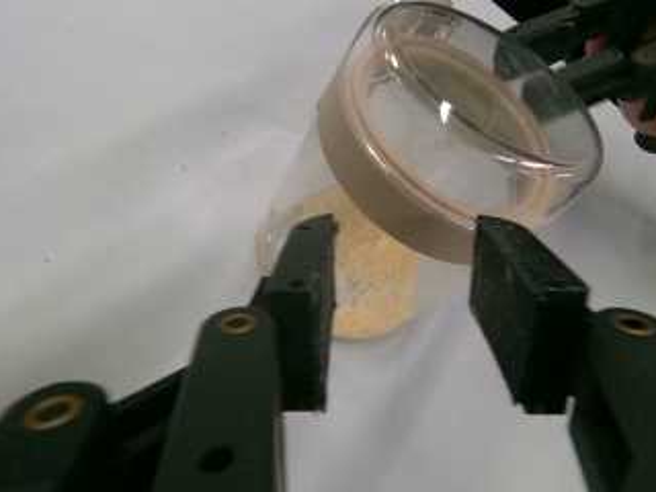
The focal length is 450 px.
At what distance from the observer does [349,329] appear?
0.613ft

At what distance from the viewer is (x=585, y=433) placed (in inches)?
2.59

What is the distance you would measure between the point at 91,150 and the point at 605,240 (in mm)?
312

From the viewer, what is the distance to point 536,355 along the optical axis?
2.91 inches

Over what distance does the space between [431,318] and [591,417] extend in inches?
5.78

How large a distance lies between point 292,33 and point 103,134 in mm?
138

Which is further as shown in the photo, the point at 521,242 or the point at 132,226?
the point at 132,226

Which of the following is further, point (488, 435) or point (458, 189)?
point (488, 435)

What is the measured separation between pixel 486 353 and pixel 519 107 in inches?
4.63

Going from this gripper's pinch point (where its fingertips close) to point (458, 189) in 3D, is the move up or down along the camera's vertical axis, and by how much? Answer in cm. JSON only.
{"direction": "up", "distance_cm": 1.8}

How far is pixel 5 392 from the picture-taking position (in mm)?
139

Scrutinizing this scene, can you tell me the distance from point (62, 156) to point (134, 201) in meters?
0.032

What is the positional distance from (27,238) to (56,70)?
0.084 meters

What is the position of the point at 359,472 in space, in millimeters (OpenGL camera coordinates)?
(12, -84, -164)

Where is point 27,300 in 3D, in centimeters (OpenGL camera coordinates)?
(-9.8, -1.8, -15.3)

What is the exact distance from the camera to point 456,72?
15.7cm

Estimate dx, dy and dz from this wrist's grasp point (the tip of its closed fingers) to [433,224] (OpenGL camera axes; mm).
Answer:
(13, 8, -18)

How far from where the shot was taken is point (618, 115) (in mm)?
396

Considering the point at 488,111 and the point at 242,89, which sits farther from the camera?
the point at 242,89

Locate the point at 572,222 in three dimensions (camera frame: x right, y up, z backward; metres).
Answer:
(0.168, 0.016, -0.292)

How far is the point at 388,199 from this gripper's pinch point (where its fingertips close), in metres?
0.024

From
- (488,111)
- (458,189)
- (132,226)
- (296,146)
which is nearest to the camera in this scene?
(458,189)

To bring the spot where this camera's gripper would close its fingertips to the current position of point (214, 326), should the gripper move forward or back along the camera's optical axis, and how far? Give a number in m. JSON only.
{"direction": "back", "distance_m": 0.038}

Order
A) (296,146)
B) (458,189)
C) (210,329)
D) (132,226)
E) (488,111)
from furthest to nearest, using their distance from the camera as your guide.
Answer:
1. (296,146)
2. (132,226)
3. (488,111)
4. (458,189)
5. (210,329)

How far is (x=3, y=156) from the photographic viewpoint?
0.569 ft

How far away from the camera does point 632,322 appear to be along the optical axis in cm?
6.8

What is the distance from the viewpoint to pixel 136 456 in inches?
2.48
